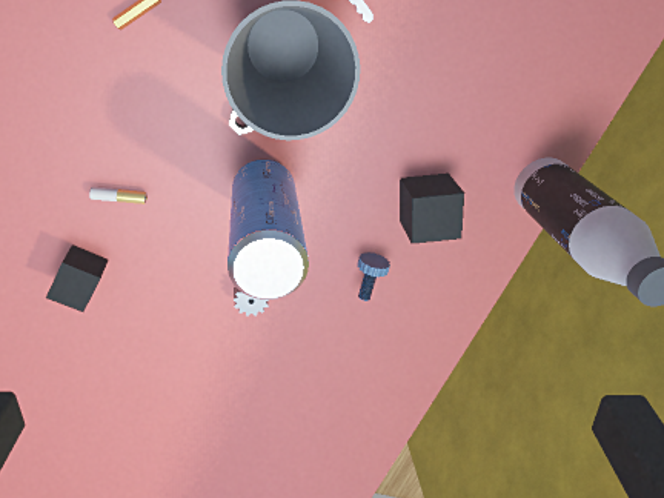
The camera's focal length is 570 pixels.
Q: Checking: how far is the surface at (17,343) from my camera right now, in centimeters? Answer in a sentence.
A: The surface at (17,343) sits 52.9 cm from the camera.
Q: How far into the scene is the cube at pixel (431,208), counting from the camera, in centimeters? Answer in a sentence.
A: From where the picture was taken, the cube at pixel (431,208) is about 46.6 cm away.
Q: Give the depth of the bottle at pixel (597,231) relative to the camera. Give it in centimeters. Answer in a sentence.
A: The distance between the lens and the bottle at pixel (597,231) is 40.7 cm.
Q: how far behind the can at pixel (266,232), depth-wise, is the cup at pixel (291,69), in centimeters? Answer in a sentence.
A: The distance from the camera to the cup at pixel (291,69) exceeds that to the can at pixel (266,232) by 7.5 cm.
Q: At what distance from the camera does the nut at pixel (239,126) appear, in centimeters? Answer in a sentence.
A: The z-distance from the camera to the nut at pixel (239,126) is 44.7 cm.
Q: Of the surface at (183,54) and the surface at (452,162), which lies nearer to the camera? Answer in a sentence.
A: In the comparison between the surface at (183,54) and the surface at (452,162), the closer to the camera is the surface at (183,54).
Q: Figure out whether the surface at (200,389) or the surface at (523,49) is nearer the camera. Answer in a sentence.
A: Looking at the surface at (523,49) and the surface at (200,389), what sits nearer the lens is the surface at (523,49).
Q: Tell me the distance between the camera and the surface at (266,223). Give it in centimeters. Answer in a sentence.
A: In camera coordinates, the surface at (266,223) has a depth of 36.6 cm.
